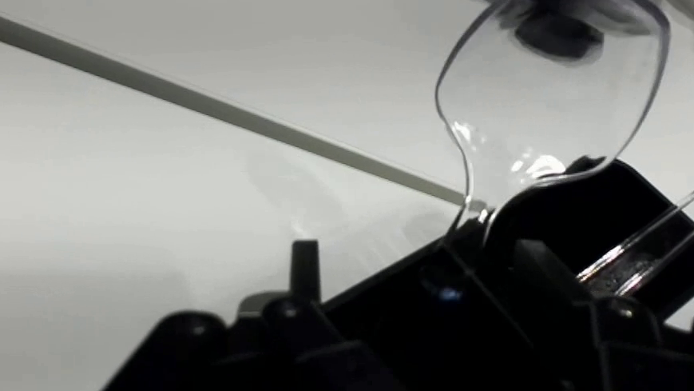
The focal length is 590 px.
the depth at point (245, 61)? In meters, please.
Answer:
0.411 meters
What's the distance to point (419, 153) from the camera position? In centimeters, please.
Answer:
39.1 centimeters
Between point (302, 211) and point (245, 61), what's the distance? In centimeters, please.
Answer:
13.4 centimeters
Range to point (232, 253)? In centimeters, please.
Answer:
31.0 centimeters
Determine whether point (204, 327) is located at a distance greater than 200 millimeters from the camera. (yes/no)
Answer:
No
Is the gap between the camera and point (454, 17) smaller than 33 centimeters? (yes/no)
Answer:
No
